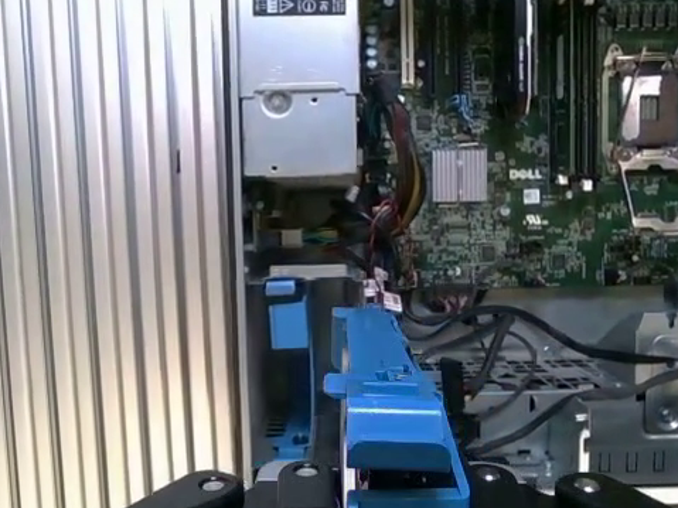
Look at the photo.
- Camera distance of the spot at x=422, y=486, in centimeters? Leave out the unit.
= 10.8
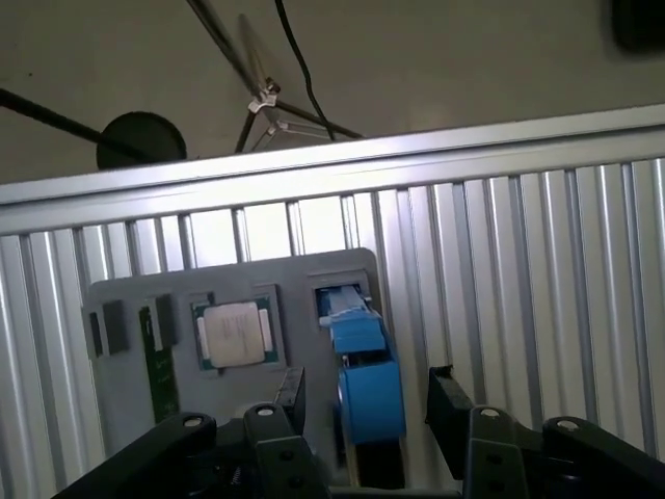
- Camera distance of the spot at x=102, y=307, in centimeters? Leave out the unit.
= 27.4
